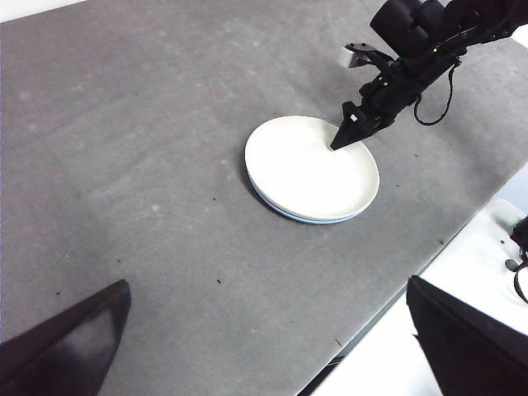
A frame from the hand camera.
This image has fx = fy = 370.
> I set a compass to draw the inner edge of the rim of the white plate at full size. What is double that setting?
around 7.3 inches
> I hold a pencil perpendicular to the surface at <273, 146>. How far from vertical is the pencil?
around 15°
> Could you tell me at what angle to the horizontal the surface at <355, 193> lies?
around 9°
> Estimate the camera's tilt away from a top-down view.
around 34°
